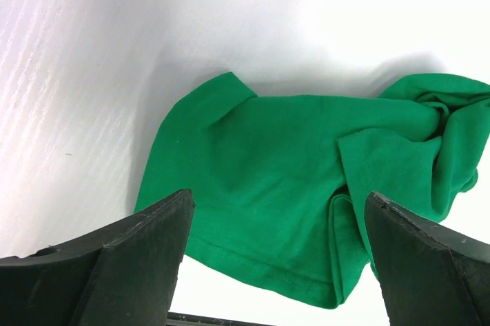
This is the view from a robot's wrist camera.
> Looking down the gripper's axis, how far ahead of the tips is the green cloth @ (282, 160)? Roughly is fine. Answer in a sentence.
The forward offset of the green cloth from the gripper's fingertips along the gripper's axis is 5 centimeters.
